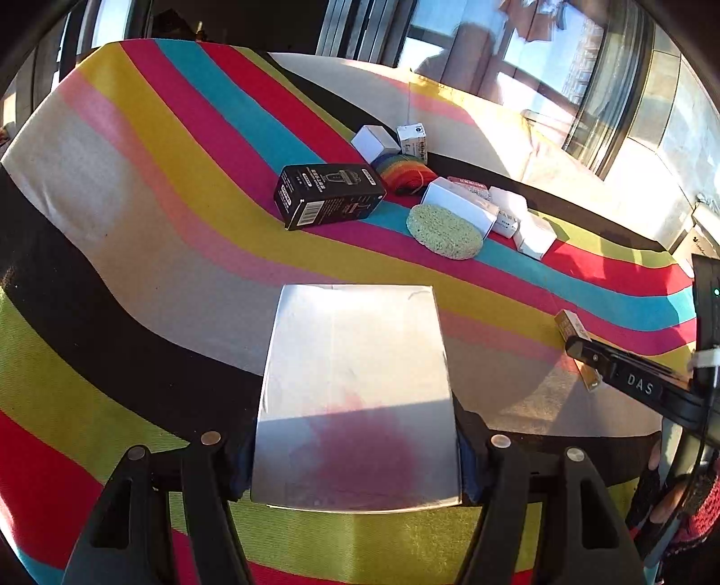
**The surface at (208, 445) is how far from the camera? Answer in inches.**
Approximately 2.7 in

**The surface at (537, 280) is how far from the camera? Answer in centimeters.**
Approximately 25.6 cm

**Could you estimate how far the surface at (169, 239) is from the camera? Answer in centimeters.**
Approximately 13.5 cm

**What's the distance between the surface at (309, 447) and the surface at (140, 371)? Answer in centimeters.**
Approximately 9.8 cm

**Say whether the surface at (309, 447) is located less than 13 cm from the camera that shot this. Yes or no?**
Yes

